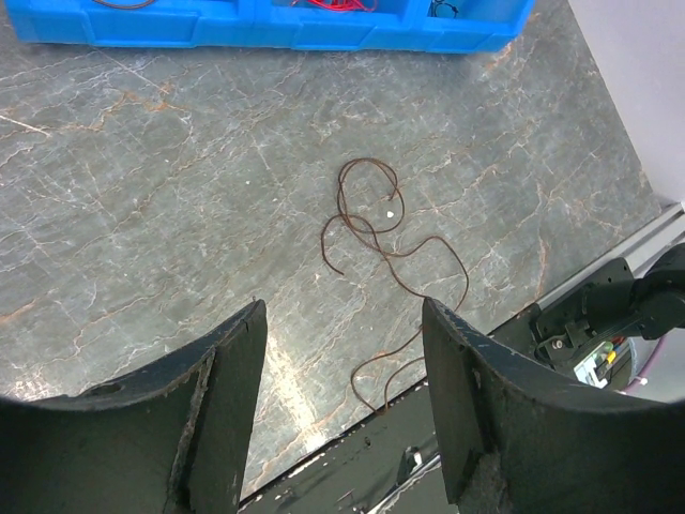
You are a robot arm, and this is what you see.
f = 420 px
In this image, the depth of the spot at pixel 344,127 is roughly 39.7cm.
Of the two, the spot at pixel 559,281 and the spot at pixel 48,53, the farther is the spot at pixel 559,281.
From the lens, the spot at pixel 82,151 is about 29.4cm away.
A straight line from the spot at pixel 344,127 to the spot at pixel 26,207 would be 25.8cm long.
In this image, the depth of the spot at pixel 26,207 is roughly 27.3cm.
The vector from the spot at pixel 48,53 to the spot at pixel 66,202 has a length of 11.2cm.
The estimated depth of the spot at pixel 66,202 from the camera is 28.4cm.
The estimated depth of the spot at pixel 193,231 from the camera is 31.7cm.
